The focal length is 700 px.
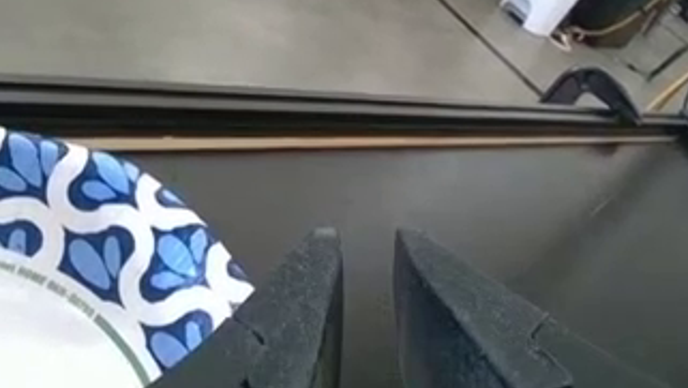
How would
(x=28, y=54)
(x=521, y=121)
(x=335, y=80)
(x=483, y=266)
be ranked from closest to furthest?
(x=483, y=266) < (x=521, y=121) < (x=28, y=54) < (x=335, y=80)

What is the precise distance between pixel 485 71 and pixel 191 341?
2777 millimetres

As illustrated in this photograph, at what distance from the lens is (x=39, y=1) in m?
1.752

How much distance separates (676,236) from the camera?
0.544 m

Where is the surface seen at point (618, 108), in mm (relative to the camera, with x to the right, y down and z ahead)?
(249, -79, 642)

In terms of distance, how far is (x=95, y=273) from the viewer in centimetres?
24.5

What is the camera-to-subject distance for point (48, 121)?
29.0cm

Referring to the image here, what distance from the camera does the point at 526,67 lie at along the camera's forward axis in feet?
10.284

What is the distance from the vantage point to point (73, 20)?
5.778 feet

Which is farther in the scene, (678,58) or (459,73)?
(678,58)

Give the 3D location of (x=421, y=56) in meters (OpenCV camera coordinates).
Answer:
(0.296, -0.535, 2.685)

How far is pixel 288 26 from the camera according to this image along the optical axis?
2.340 metres

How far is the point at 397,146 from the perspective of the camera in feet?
1.446

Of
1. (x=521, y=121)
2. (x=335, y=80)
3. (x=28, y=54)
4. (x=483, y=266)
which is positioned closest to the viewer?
(x=483, y=266)

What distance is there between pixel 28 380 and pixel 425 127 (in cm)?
30.4

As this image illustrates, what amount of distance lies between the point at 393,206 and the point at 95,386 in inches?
7.82

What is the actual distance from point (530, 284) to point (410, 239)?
0.309 metres

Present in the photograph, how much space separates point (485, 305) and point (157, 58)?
184.9cm

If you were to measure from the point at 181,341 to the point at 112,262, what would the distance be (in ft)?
0.122

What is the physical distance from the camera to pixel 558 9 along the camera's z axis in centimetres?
354.1

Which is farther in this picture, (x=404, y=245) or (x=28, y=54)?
(x=28, y=54)

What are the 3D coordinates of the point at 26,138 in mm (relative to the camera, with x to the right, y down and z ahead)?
(-110, -19, 233)

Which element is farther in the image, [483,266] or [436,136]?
[436,136]
